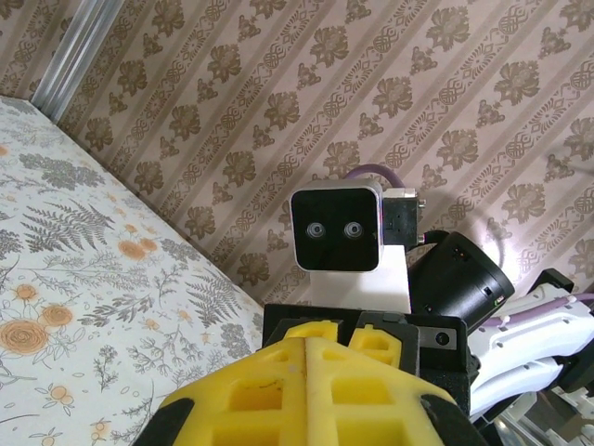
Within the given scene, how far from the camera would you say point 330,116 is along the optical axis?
0.642m

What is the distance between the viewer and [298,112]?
2.139 feet

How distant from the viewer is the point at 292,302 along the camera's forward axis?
70.3 centimetres

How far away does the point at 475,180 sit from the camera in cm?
61.0

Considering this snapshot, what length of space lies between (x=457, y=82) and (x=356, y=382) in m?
0.637

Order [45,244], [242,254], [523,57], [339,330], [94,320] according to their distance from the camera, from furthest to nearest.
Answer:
[242,254]
[523,57]
[45,244]
[94,320]
[339,330]

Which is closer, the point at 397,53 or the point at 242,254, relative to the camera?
the point at 397,53

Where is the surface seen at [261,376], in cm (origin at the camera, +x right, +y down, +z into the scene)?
(-0.8, 3.0, 7.1)

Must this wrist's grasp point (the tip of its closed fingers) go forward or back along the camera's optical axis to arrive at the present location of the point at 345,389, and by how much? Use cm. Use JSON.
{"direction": "back", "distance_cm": 2.2}

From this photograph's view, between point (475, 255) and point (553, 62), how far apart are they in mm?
513

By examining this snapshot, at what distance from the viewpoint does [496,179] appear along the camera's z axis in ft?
1.980

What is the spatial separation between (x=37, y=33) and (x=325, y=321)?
778mm

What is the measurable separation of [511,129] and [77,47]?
80.7cm

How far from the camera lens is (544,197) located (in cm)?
59.3

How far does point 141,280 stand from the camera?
1.638 feet

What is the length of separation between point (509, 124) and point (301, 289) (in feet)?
1.506

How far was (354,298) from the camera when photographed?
18.9 cm

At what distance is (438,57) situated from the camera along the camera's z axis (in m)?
0.594

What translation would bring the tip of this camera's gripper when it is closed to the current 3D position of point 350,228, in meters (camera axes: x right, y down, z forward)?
(0.022, -0.032, 0.075)

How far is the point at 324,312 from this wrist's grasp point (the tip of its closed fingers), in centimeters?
8.1

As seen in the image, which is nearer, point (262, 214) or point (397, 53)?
point (397, 53)

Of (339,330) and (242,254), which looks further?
(242,254)

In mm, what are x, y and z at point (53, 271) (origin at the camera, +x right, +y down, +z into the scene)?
(-284, 55, 411)

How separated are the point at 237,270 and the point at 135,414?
38.9cm

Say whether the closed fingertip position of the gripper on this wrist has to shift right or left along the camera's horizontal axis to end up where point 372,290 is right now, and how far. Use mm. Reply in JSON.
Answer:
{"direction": "right", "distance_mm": 35}

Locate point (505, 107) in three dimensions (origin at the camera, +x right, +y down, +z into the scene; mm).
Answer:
(335, -190, 585)

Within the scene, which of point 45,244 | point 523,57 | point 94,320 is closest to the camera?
point 94,320
